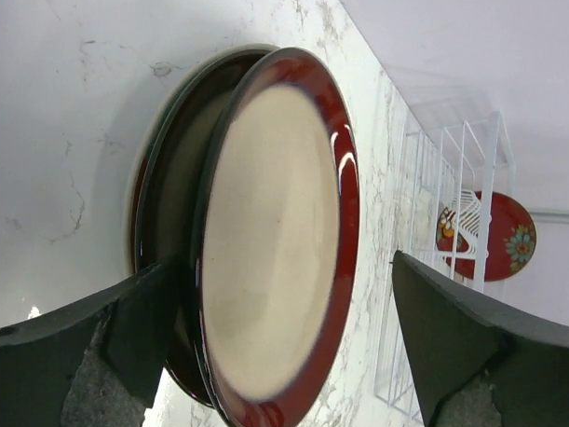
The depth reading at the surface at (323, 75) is 23 centimetres.
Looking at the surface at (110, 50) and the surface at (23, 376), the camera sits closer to the surface at (23, 376).
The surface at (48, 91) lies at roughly 15 centimetres from the camera.
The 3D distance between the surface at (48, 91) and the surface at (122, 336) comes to 11 centimetres.
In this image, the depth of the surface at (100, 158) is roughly 17 centimetres.
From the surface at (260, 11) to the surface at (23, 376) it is 25 centimetres.
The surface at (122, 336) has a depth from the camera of 10 centimetres.
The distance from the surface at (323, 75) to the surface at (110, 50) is 12 centimetres.
